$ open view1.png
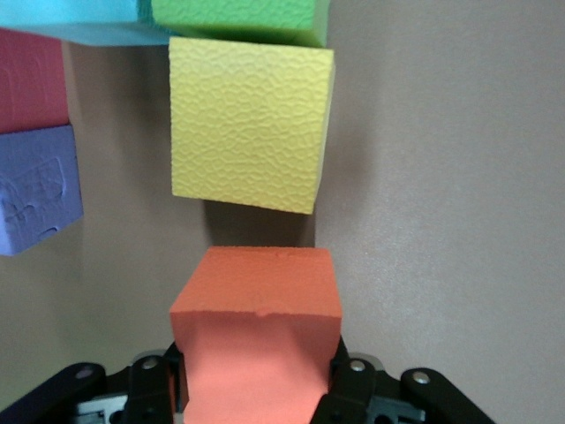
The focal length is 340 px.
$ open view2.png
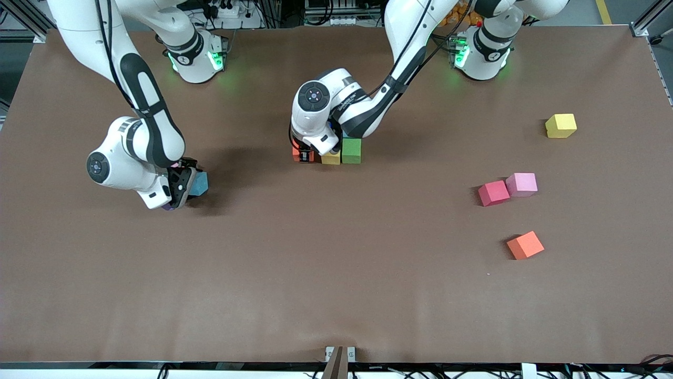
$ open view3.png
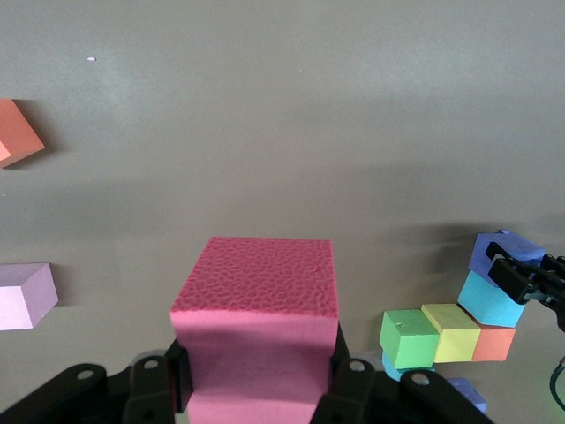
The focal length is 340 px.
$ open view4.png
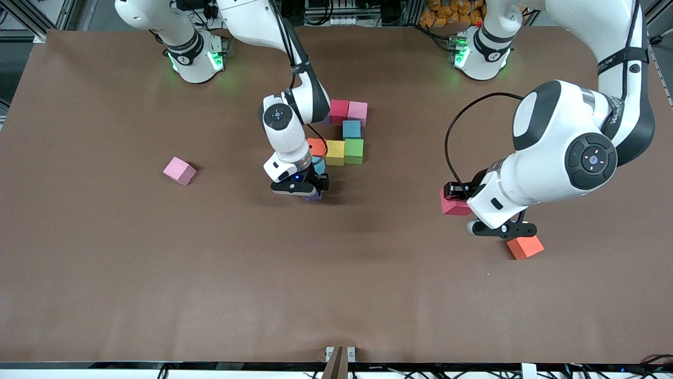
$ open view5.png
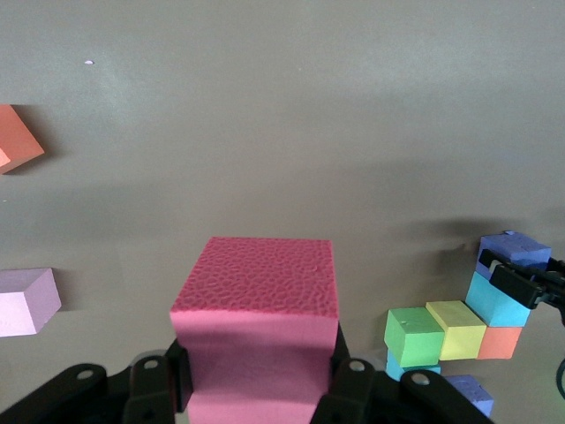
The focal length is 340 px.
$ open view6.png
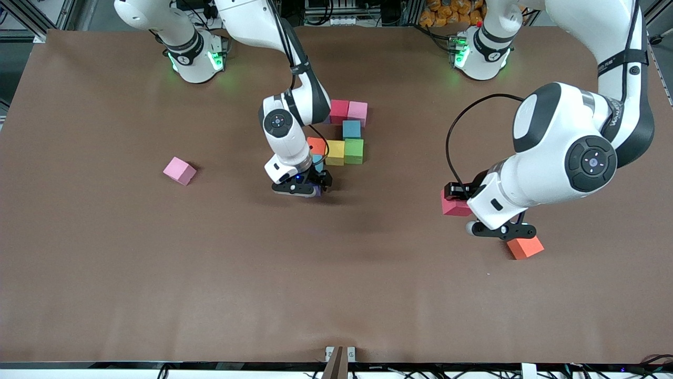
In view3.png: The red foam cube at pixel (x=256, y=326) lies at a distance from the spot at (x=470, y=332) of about 49 centimetres.
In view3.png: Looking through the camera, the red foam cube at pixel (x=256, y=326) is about 12 centimetres away.
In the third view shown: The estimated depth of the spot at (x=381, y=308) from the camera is 54 centimetres.
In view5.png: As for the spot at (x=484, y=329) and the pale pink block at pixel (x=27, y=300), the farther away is the spot at (x=484, y=329).
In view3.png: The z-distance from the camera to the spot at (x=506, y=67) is 44 centimetres.
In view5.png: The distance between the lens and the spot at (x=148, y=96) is 39 centimetres.
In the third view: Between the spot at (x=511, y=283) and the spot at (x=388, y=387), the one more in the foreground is the spot at (x=388, y=387).
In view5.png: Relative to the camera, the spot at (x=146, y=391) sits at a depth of 10 centimetres.
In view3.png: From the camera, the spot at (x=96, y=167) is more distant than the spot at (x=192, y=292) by 29 centimetres.
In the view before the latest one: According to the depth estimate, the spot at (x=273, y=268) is 14 centimetres from the camera.
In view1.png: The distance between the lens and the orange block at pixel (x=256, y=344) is 12 centimetres.
